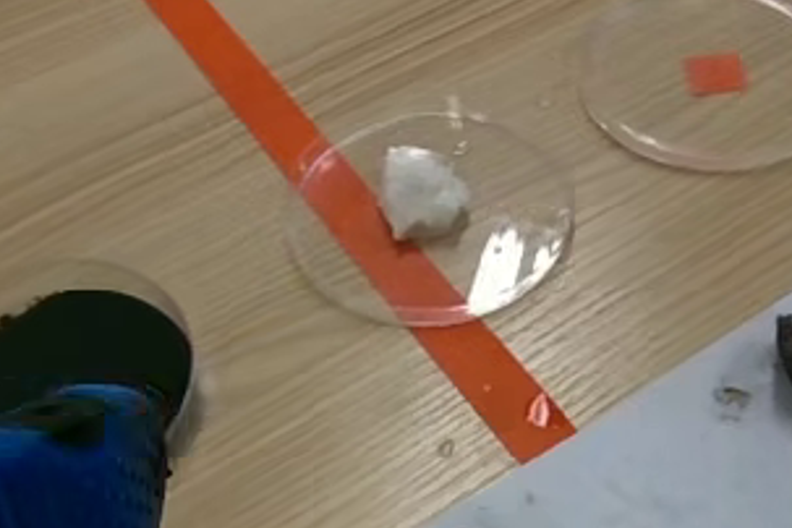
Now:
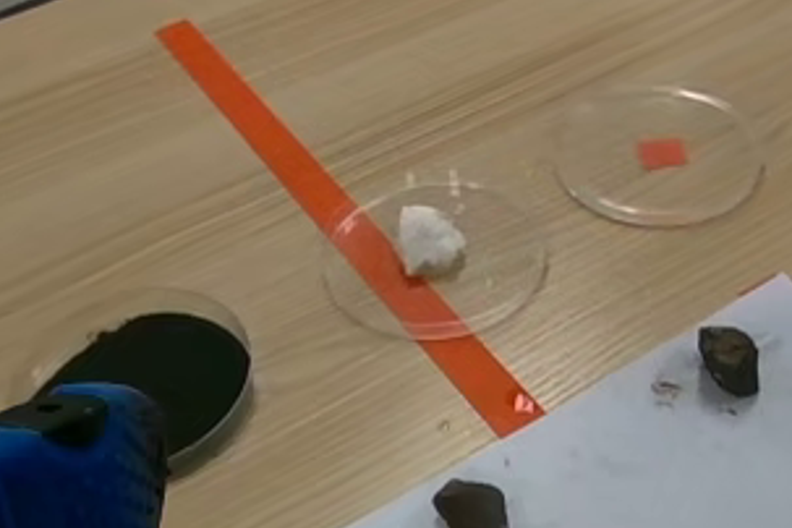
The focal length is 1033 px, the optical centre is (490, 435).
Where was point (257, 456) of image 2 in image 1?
[205, 488]
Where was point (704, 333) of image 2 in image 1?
[784, 325]
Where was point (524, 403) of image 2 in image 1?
[549, 416]
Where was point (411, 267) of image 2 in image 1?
[400, 229]
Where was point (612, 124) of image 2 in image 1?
[651, 34]
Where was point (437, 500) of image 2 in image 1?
out of view
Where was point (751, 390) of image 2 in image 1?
out of view
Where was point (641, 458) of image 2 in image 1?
[703, 494]
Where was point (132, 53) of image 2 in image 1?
out of view
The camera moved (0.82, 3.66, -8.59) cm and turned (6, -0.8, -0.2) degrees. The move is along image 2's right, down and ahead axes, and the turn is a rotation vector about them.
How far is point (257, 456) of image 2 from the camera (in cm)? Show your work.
In image 1: (205, 488)
Lens distortion: small
Corrected for the turn = (205, 488) rotated by (-6, 0.8, 0.2) degrees = (217, 596)
Shift in y = 596 − 456 = 140 px
Pixels from centre = 596 − 435 = 161 px
Depth = (focal length × move down − pixels from centre × move ahead) ÷ shift = (1033 × 3.66 − 161 × (-8.59)) ÷ 140 = (3780.78 − (-1382.99)) ÷ 140 = 5163.77 ÷ 140 = 36.9 cm
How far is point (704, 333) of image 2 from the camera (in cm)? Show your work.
In image 1: (784, 325)
Lens distortion: small
Corrected for the turn = (784, 325) rotated by (-6, 0.8, 0.2) degrees = (798, 434)
Shift in y = 434 − 333 = 101 px
Pixels from centre = 434 − 435 = -1 px
Depth = (focal length × move down − pixels from centre × move ahead) ÷ shift = (1033 × 3.66 − (-1) × (-8.59)) ÷ 101 = (3780.78 − 8.59) ÷ 101 = 3772.19 ÷ 101 = 37.3 cm
